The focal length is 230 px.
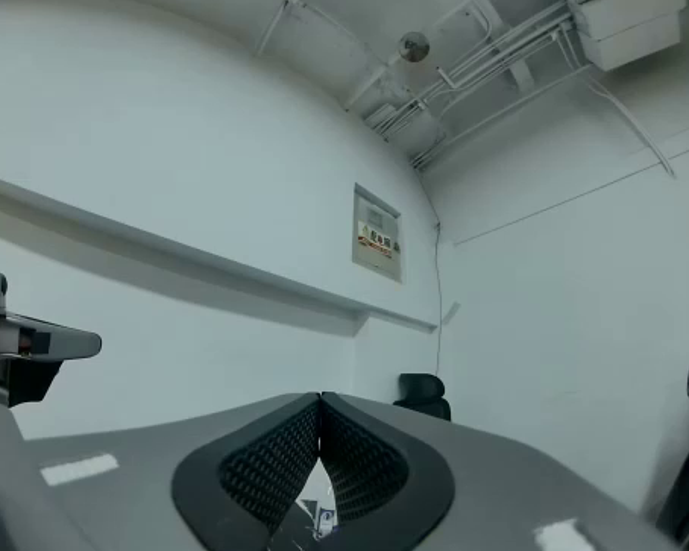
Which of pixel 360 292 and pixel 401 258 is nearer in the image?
pixel 360 292

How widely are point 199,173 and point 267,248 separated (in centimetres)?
39.6

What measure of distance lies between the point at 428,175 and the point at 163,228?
2192 mm

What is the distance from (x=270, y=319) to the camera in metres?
0.94

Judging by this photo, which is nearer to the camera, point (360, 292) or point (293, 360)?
point (293, 360)

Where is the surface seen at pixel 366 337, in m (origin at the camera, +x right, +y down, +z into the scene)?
(0.117, 0.323, 1.160)

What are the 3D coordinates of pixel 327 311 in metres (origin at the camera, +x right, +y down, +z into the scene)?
(-0.088, 0.185, 1.146)

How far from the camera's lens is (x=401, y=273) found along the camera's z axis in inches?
57.35

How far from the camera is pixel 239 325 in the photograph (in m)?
0.84

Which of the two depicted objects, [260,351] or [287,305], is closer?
[260,351]

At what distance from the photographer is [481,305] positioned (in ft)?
4.71

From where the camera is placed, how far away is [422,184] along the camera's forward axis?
6.765 ft

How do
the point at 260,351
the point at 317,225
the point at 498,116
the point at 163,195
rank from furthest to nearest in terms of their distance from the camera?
the point at 498,116 > the point at 317,225 > the point at 260,351 > the point at 163,195

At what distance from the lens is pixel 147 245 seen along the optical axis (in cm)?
65.2

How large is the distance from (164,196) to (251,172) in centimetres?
37.7

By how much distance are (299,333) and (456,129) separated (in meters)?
2.23

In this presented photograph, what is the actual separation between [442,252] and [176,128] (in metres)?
1.83

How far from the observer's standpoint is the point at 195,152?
731 millimetres

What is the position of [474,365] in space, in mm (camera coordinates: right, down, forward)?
(857, 576, 1344)

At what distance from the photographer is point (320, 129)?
1287 mm

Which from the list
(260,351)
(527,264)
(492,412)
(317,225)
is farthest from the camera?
(527,264)

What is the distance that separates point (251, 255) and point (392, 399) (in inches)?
40.23

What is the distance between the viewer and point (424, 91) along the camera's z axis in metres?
1.43
